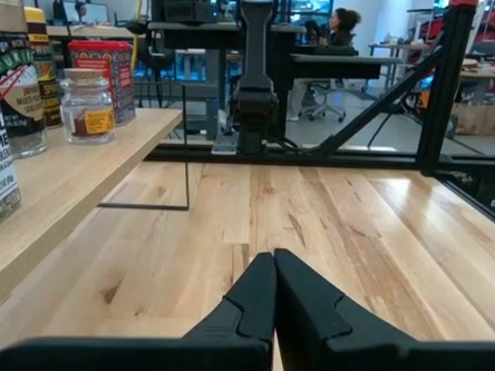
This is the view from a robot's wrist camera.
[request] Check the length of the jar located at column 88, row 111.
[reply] 6 cm.
